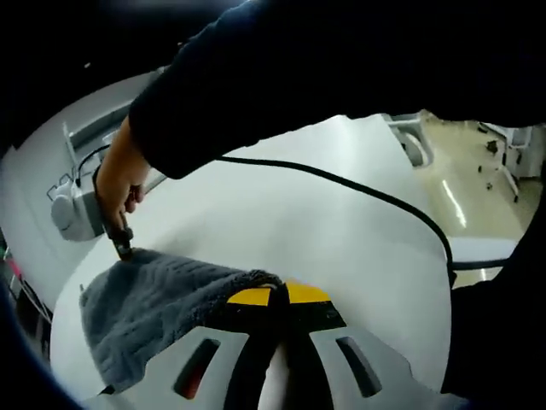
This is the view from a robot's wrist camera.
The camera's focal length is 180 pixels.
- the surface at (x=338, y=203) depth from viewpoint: 19 cm
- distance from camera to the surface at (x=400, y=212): 14 cm
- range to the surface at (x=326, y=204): 19 cm
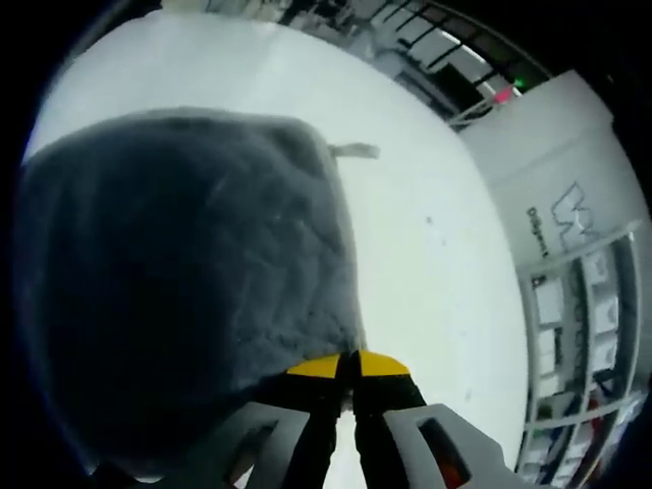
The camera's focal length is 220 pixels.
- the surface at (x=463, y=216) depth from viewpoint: 33 cm
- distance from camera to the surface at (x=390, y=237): 19 cm
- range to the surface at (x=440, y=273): 22 cm
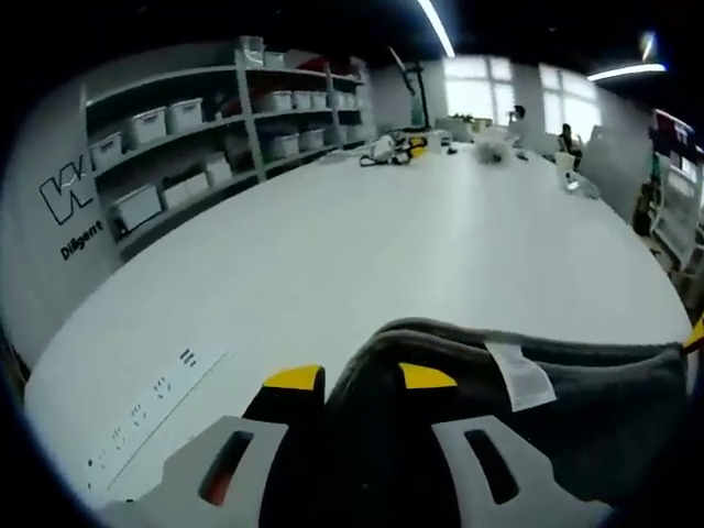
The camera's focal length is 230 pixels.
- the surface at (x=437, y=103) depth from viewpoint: 428 cm
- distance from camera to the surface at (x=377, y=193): 46 cm
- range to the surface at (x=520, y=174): 52 cm
